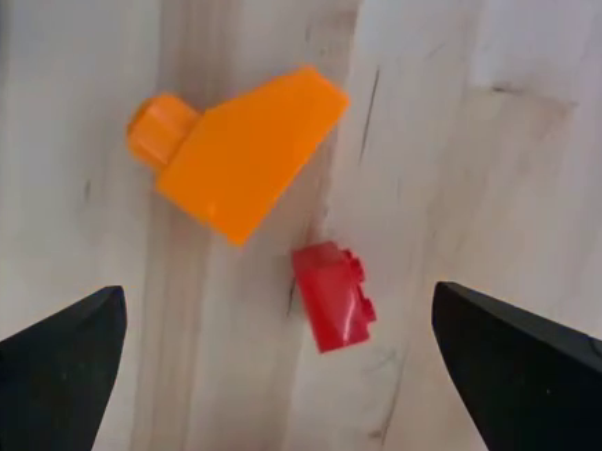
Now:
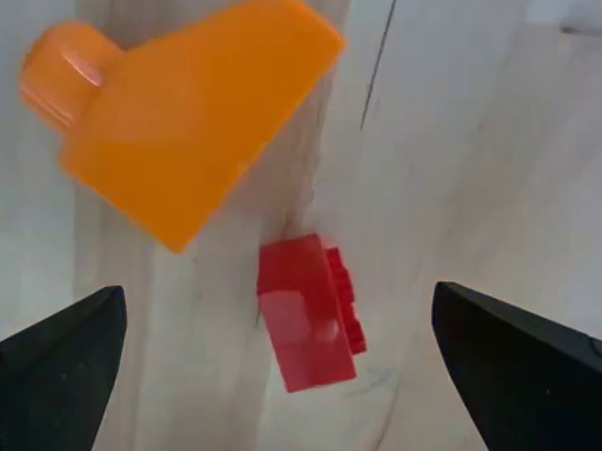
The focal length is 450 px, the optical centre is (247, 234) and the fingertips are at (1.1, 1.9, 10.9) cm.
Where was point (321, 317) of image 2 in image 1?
[342, 294]
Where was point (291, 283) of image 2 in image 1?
[317, 274]
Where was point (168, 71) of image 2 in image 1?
[234, 124]
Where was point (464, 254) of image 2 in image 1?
[444, 254]
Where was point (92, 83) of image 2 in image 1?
[179, 135]
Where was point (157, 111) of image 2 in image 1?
[225, 150]
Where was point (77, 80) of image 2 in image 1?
[169, 134]
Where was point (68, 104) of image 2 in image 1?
[162, 150]
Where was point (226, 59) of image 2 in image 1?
[273, 115]
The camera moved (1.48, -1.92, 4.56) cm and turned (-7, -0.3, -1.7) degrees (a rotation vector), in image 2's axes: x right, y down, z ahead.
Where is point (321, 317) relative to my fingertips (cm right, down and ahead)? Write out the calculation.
Same point in image 1: (342, 294)
Lens distortion: small
Without the rotation = (342, 294) rotated by (7, 0.3, 1.7) degrees = (343, 242)
Parallax in y = 242 − 317 = -75 px
Pixels from centre = 242 − 234 = 8 px
Depth = (focal length × move down − pixels from centre × move ahead) ÷ parallax = (450 × (-1.92) − 8 × 4.56) ÷ (-75) = (-864 − 36.48) ÷ (-75) = -900.48 ÷ (-75) = 12.0 cm
Right of the camera = (x − centre x) × depth ÷ focal length = (321 − 247) × 12.0 ÷ 450 = 2.0 cm
Down from the camera = (y − centre y) × depth ÷ focal length = (317 − 234) × 12.0 ÷ 450 = 2.2 cm
From the fingertips = (right, down, depth) − fingertips = (2.0, 2.2, 12.0) − (1.1, 1.9, 10.9) = (0.9, 0.3, 1.1) cm
Between the fingers? maybe
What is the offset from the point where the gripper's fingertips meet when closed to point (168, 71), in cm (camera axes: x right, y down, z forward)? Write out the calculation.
Same point in image 1: (234, 124)
Lens distortion: small
Without the rotation = (234, 124) rotated by (7, 0.3, 1.7) degrees = (240, 63)
Parallax in x = 240 − 168 = 72 px
Pixels from centre = 240 − 247 = -7 px
Depth = (focal length × move right − pixels from centre × move ahead) ÷ parallax = (450 × 1.48 − (-7) × 4.56) ÷ 72 = (666 − (-31.92)) ÷ 72 = 697.92 ÷ 72 = 9.7 cm
Right of the camera = (x − centre x) × depth ÷ focal length = (168 − 247) × 9.7 ÷ 450 = -1.7 cm
Down from the camera = (y − centre y) × depth ÷ focal length = (71 − 234) × 9.7 ÷ 450 = -3.5 cm
From the fingertips = (right, down, depth) − fingertips = (-1.7, -3.5, 9.7) − (1.1, 1.9, 10.9) = (-2.8, -5.4, -1.2) cm
Between the fingers? no
